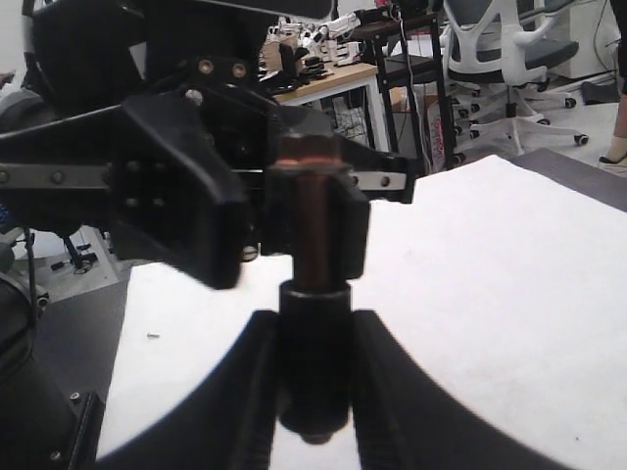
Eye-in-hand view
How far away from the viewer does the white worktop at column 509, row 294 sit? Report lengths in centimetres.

Around 47.0cm

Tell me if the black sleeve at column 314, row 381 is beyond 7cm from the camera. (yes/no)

Yes

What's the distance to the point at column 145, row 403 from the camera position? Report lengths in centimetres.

Around 45.5cm

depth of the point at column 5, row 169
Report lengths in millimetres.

Around 151mm

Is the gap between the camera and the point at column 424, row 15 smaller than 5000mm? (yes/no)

Yes

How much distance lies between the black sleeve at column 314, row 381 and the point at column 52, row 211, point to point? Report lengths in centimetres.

Around 11.3cm

